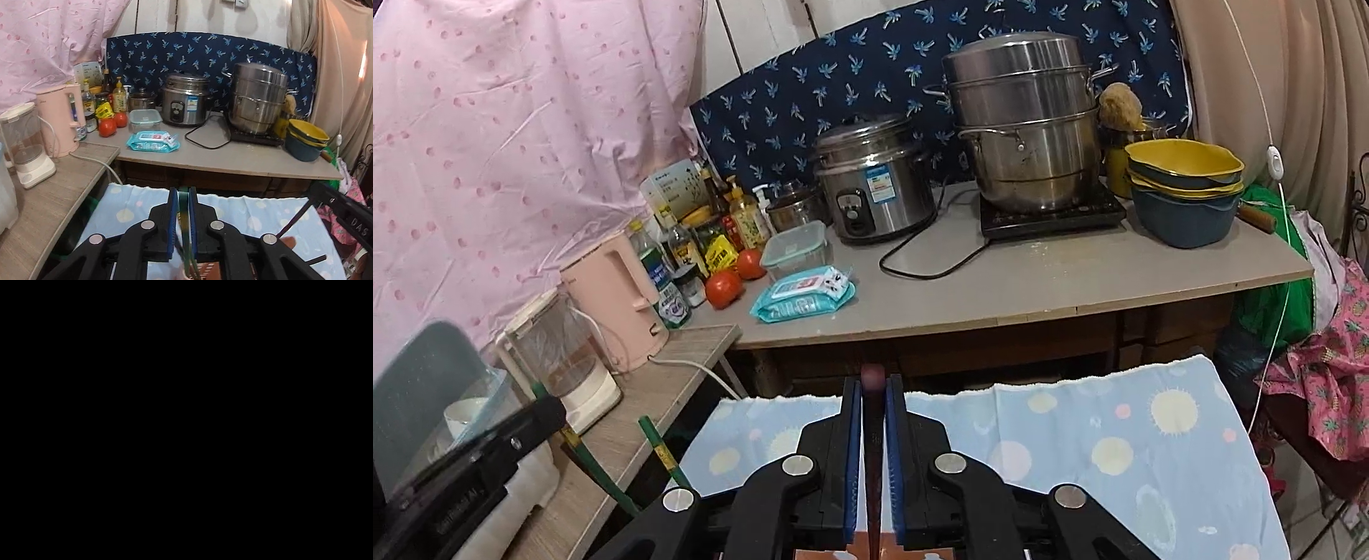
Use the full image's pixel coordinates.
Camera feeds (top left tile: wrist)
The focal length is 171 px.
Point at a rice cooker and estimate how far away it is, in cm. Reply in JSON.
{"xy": [185, 103], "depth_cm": 79.1}
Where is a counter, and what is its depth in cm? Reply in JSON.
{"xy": [237, 158], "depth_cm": 65.2}
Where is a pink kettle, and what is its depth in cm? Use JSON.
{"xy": [61, 117], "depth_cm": 46.1}
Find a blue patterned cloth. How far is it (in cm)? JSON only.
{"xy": [133, 211], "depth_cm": 40.0}
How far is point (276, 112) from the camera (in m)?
0.715
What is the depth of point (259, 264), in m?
0.056
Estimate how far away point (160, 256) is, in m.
0.064
